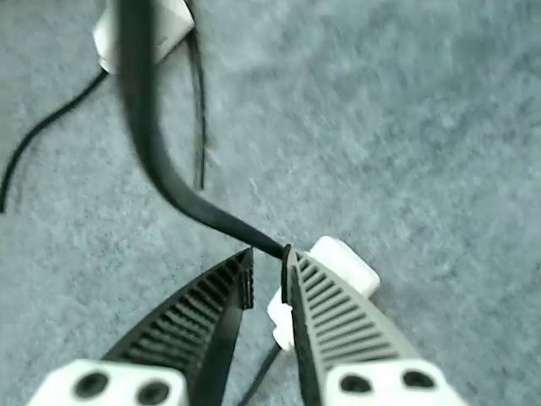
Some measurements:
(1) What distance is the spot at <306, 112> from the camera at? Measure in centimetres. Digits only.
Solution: 18.9
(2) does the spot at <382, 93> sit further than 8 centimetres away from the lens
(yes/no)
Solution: Yes.
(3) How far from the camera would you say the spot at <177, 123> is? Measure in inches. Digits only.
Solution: 8.2
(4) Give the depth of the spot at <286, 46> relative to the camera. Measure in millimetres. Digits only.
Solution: 191
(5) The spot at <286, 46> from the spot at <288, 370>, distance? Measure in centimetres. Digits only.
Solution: 16.2
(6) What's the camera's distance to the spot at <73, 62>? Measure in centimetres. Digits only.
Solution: 23.0
